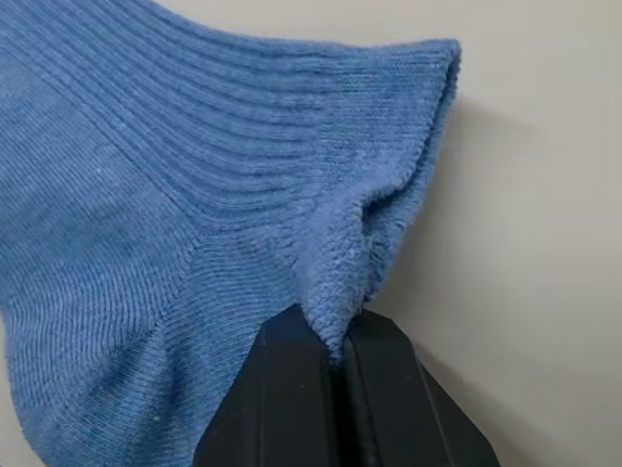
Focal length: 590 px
> Is pixel [387, 451] set back farther from the camera than pixel [548, 204]?
No.
> Find the depth of pixel [621, 429].
About 8.8 cm.
> What's the front-to-back distance from pixel [252, 231] to pixel [51, 155], relative to the camera?
About 2.2 cm.
